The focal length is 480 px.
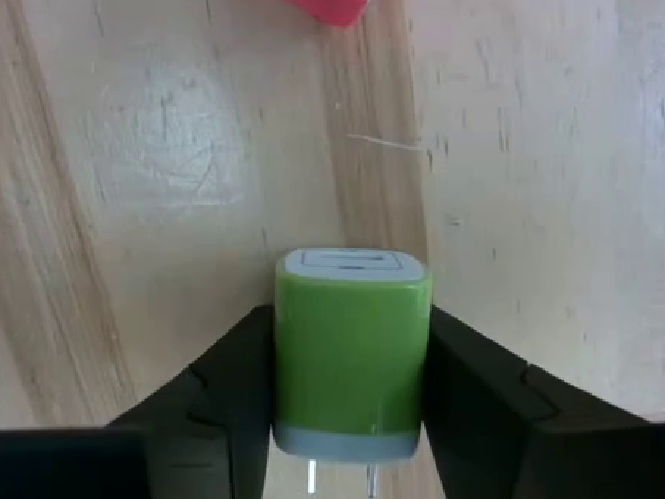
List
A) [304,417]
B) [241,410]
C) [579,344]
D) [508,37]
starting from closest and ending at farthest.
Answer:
[241,410] < [304,417] < [508,37] < [579,344]

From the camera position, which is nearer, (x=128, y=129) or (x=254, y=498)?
(x=254, y=498)

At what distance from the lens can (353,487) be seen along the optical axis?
5.44 inches

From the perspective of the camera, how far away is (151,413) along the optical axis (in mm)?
61

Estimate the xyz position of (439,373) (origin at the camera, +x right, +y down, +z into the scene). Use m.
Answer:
(0.019, 0.022, 0.085)

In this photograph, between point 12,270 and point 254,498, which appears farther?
point 12,270

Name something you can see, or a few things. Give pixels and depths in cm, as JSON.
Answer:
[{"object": "small green cube-shaped plug", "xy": [353, 350], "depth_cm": 9.1}]

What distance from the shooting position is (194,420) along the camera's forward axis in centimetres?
5.9

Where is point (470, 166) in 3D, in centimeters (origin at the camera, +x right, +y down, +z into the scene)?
(3.4, -2.1, 12.1)

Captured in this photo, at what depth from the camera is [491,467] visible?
69mm

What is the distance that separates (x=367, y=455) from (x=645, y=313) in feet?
0.307

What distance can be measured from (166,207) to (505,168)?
85mm

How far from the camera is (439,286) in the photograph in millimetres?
128

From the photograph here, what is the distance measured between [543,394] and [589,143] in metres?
0.081

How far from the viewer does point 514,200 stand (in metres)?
0.124

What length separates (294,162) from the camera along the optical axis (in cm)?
11.7

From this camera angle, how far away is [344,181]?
0.392ft

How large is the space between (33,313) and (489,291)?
120mm
